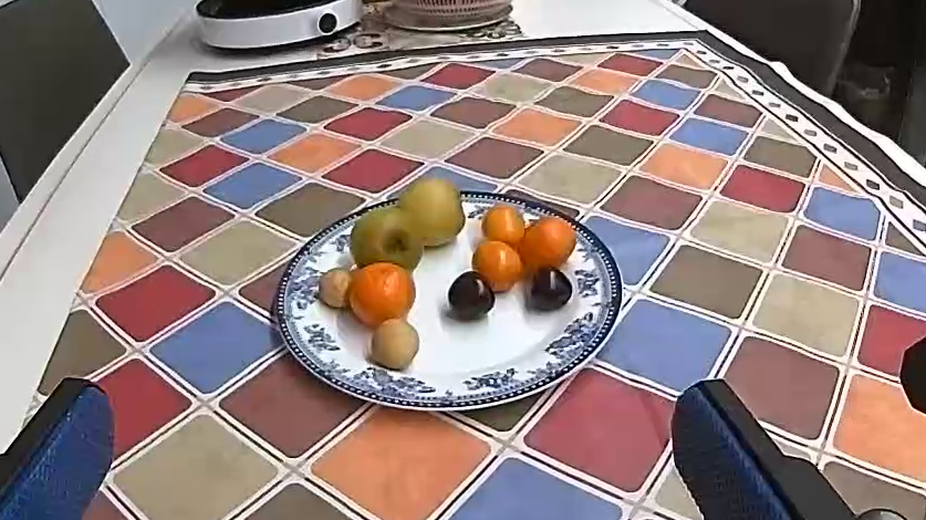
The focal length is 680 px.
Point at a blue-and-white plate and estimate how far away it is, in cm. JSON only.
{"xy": [501, 356], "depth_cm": 38.0}
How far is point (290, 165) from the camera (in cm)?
62.5
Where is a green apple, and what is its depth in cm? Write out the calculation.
Position in the image: (385, 236)
Edge pixels: (352, 234), (421, 240)
Apparent span = √((421 − 352)² + (240 − 234)²) = 69 px
True span ≈ 4.5 cm
Distance from the camera = focal length × true span ÷ apparent span = 680 × 4.5 ÷ 69 = 44.3 cm
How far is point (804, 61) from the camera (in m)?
0.769
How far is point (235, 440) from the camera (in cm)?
34.4
